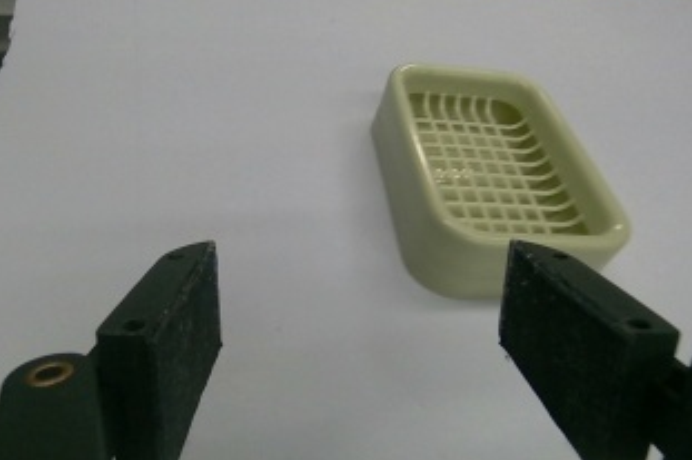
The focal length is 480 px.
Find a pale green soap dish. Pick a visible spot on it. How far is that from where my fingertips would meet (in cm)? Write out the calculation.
Where the fingertips would meet: pixel (352, 279), depth ≈ 11.4 cm
Pale green soap dish: pixel (492, 178), depth ≈ 22.9 cm
Forward = object depth - fingertip depth = 22.9 - 11.4 = 11.5 cm
Right of the fingertips ≈ 7.6 cm
Down from the fingertips ≈ -4.0 cm
Total distance = √(forward² + right² + down²) = √(11.5² + 7.6² + (-4.0)²) = 14.4 cm
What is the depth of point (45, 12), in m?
0.30
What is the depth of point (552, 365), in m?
0.09
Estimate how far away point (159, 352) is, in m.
0.07
